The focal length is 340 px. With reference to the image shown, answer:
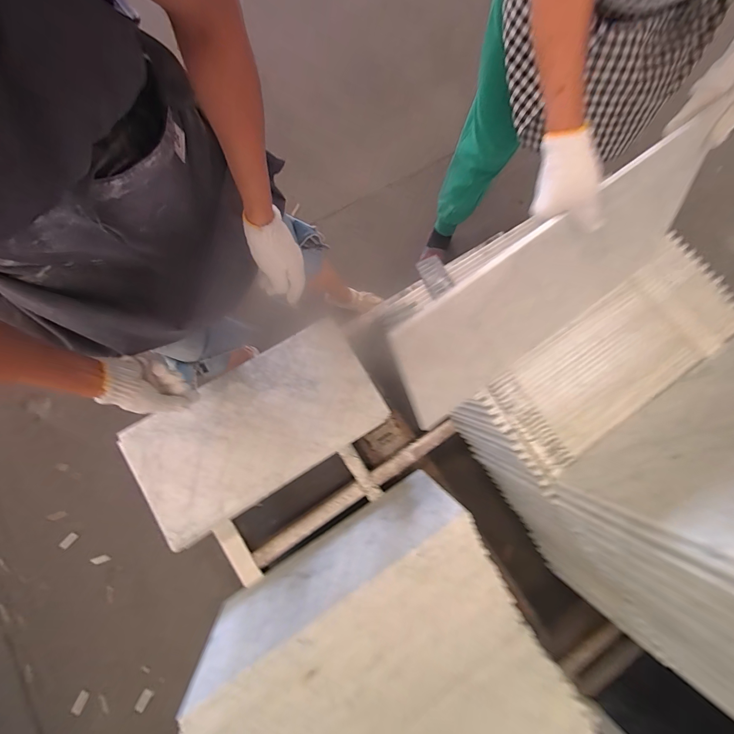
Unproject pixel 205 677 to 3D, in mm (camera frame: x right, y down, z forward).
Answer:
(-297, 571, 633)

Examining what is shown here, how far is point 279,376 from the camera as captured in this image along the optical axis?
2.901ft

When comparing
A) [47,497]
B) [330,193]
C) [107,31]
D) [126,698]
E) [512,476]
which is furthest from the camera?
[330,193]

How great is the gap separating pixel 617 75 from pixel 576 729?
1.148 m

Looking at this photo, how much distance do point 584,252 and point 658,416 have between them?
0.365 m

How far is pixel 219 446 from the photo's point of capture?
85.5cm

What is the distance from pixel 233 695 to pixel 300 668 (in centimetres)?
11.8

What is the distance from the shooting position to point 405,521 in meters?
0.757

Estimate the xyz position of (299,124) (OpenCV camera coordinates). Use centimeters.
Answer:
(-28.1, -100.6, 142.9)

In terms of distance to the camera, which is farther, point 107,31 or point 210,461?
point 210,461

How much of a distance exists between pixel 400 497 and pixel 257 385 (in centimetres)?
46.4

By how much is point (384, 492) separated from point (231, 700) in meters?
0.502

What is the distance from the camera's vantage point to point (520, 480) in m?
0.754

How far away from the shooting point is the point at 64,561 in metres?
1.035

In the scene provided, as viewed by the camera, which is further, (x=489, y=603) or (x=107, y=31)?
(x=489, y=603)

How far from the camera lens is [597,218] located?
0.457 m

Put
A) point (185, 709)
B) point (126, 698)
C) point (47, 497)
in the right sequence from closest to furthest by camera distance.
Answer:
1. point (185, 709)
2. point (126, 698)
3. point (47, 497)

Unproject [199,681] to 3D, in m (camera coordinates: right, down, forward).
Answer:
(-0.306, 0.575, 0.629)

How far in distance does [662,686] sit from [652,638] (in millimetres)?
423

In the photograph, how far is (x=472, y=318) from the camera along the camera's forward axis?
1.680 ft

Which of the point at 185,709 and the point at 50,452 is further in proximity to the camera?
the point at 50,452

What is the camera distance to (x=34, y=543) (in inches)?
41.40

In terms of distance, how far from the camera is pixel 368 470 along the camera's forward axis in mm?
960
